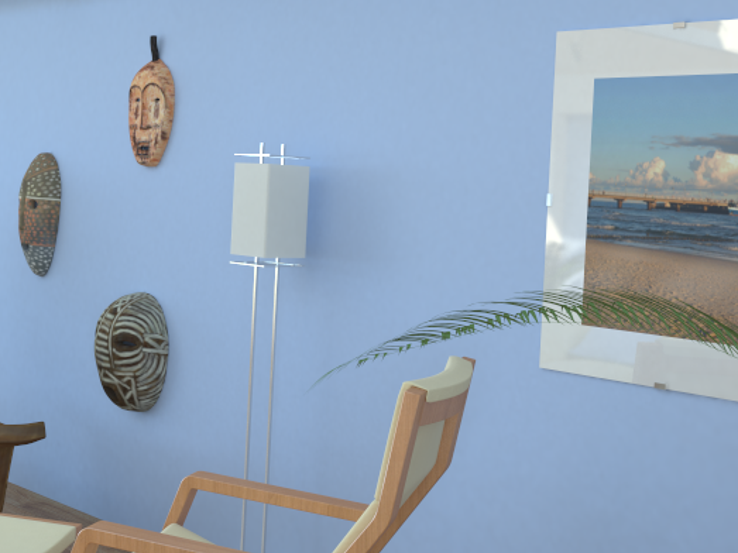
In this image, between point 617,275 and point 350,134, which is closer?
point 617,275

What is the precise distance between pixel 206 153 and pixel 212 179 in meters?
0.11

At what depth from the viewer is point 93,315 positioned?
5145mm

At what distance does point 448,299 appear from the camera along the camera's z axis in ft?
12.4

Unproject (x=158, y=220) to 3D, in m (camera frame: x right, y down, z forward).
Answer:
(-0.81, -0.22, 4.82)

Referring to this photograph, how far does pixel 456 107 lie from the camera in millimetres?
3730

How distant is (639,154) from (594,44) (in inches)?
13.3

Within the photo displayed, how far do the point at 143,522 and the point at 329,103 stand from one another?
6.11 feet

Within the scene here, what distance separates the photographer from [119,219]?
5012 millimetres

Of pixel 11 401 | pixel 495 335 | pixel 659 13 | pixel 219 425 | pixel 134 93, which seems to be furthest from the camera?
pixel 11 401

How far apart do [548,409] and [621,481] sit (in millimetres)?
291

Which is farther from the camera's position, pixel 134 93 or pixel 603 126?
pixel 134 93

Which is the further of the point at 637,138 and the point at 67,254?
the point at 67,254

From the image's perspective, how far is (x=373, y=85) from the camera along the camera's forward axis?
3.98 metres

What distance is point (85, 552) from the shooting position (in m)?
2.80

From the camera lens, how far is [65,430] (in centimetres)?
530

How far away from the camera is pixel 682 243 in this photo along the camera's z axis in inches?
126

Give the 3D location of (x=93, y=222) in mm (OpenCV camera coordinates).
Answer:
(-1136, -225, 5144)

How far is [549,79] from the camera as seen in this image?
11.4ft

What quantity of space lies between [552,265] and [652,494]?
663 millimetres

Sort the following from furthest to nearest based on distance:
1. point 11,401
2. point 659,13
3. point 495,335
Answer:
point 11,401 > point 495,335 > point 659,13

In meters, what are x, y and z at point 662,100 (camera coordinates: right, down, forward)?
(0.76, -0.45, 3.22)

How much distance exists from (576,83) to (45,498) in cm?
314
